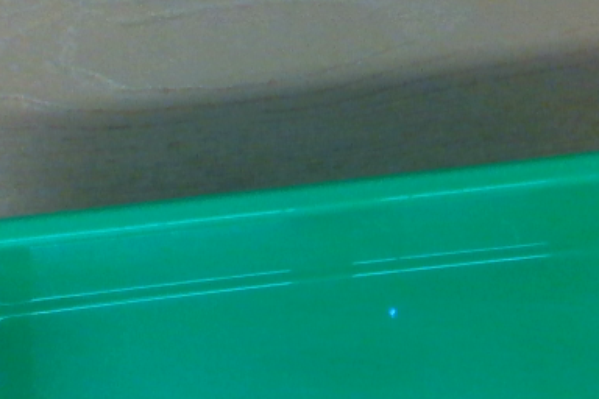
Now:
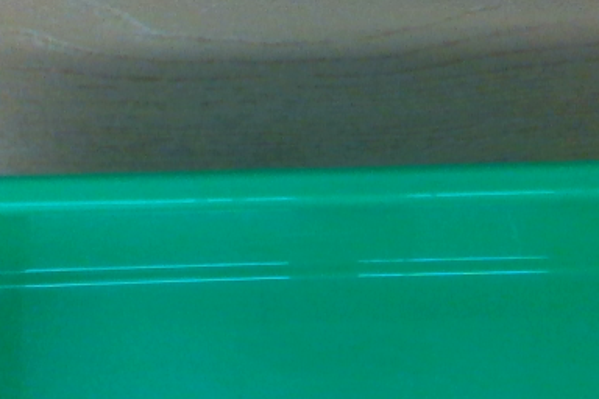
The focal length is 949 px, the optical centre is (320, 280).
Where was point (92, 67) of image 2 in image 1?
[73, 122]
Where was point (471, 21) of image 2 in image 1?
[393, 54]
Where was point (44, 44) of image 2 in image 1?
[30, 105]
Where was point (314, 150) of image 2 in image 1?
[268, 176]
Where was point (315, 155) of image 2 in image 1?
[270, 179]
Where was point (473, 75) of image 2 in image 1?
[399, 100]
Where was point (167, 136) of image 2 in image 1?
[142, 174]
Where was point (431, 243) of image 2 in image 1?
[369, 246]
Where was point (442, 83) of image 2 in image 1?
[373, 109]
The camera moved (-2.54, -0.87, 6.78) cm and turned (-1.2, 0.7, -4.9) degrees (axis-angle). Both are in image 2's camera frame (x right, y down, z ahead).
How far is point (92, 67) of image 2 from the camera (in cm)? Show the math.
Same point in image 1: (73, 122)
Lens distortion: small
Corrected for the turn = (73, 122) rotated by (1.2, -0.7, 4.9) degrees = (75, 80)
Shift in x = 75 - 92 = -17 px
Pixels from centre = 75 - 320 = -245 px
Depth = (focal length × move right - pixels from centre × move ahead) / shift = (949 × (-2.54) - (-245) × 6.78) / (-17) = (-2410.46 - (-1661.1)) / (-17) = -749.36 / (-17) = 44.1 cm
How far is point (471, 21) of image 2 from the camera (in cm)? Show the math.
Same point in image 1: (393, 54)
Lens distortion: small
Corrected for the turn = (393, 54) rotated by (1.2, -0.7, 4.9) degrees = (402, 40)
Shift in x = 402 - 471 = -69 px
Pixels from centre = 402 - 320 = 82 px
Depth = (focal length × move right - pixels from centre × move ahead) / shift = (949 × (-2.54) - 82 × 6.78) / (-69) = (-2410.46 - 555.96) / (-69) = -2966.42 / (-69) = 43.0 cm
